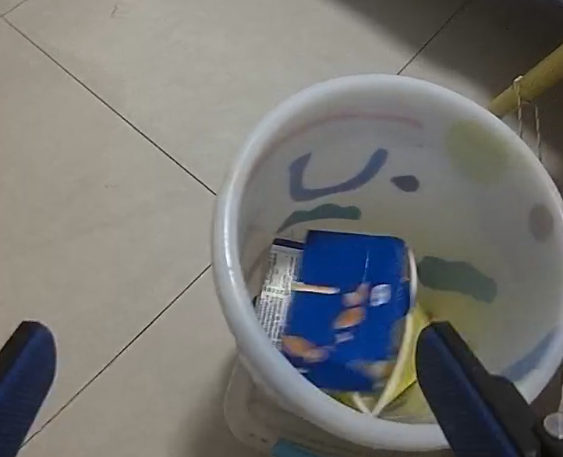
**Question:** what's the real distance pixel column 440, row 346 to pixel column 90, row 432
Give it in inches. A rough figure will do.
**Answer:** 17

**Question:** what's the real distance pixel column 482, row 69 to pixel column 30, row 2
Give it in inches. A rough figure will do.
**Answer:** 30

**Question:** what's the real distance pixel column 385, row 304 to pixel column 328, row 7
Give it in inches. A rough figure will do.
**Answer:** 22

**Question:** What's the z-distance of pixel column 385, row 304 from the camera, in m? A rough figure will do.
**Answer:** 0.31

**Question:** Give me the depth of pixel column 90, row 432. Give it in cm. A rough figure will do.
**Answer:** 43

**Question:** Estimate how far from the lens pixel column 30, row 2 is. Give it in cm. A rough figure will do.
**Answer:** 69

